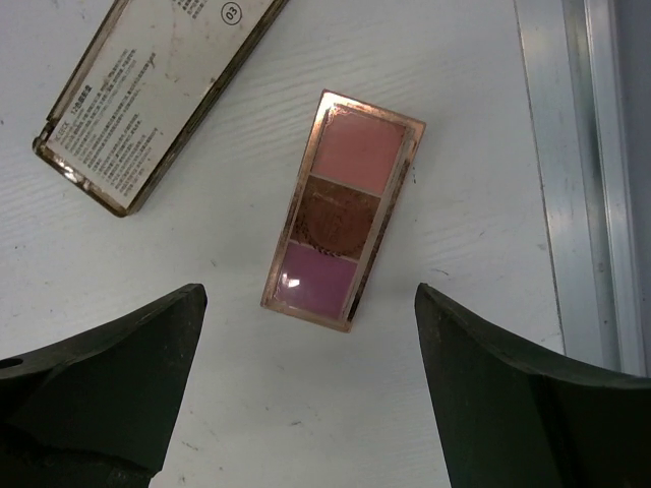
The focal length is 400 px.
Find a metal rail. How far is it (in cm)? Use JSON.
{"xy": [570, 153], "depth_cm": 18.6}
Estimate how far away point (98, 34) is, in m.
0.164
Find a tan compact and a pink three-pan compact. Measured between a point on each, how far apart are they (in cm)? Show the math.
Tan compact: at (154, 92), depth ≈ 16.9 cm
Pink three-pan compact: at (343, 210), depth ≈ 18.2 cm
Difference in the image plane ≈ 9.5 cm
Depth difference = 18.2 - 16.9 = 1.3 cm
Distance = √(difference in the image plane² + depth difference²) = √(9.5² + 1.3²) = 9.6 cm
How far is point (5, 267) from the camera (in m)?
0.208
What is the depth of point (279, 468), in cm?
23.6
